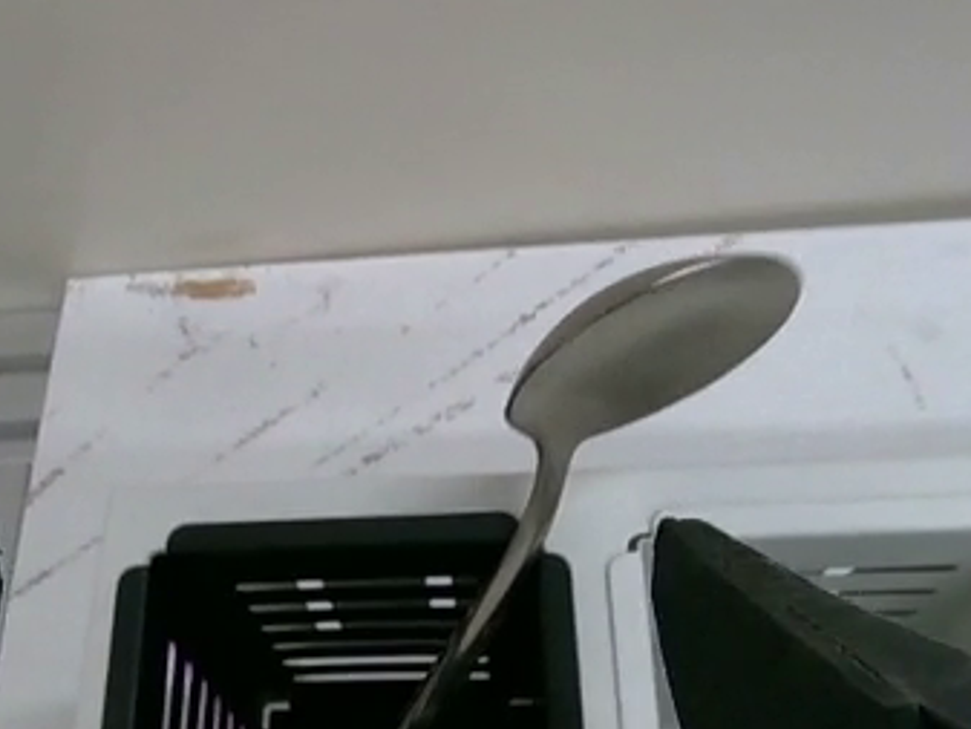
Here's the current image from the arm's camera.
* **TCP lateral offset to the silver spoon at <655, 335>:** Right 51 millimeters
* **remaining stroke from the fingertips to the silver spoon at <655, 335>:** 38 millimeters
